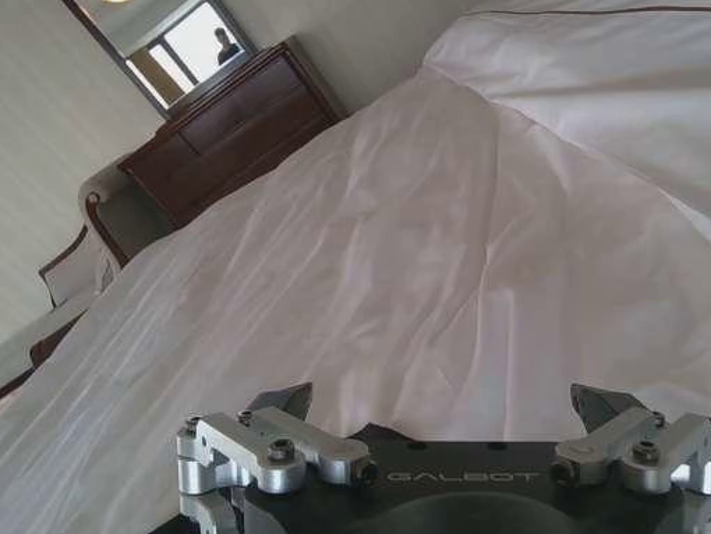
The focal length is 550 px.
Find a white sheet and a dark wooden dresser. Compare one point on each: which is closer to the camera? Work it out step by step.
White sheet: pixel (444, 264), depth ≈ 55.2 cm
Dark wooden dresser: pixel (236, 133), depth ≈ 296.4 cm
Comparison: 55.2 < 296.4
Closer to the camera: white sheet
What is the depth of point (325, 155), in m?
1.313
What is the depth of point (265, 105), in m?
2.917
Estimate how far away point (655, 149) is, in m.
0.427
